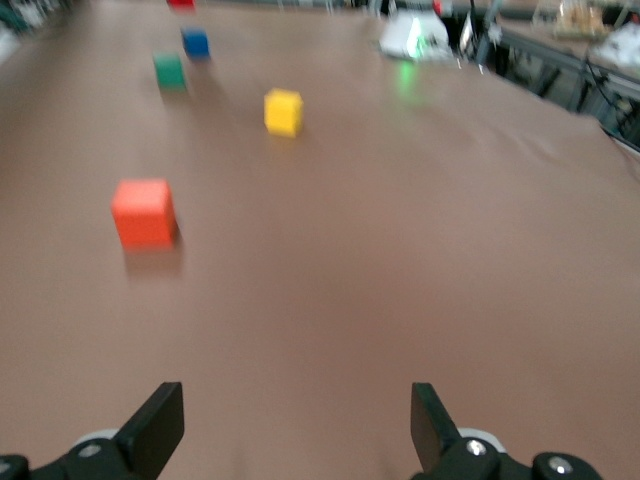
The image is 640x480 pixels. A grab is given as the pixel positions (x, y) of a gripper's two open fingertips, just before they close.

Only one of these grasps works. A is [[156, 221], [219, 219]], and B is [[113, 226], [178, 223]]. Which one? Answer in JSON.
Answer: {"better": "B", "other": "finger_hits_object"}

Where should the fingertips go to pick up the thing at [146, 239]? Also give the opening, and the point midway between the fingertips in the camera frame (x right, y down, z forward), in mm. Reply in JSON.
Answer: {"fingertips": [[111, 220], [183, 218]], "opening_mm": 73, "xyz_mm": [-188, -27, 414]}

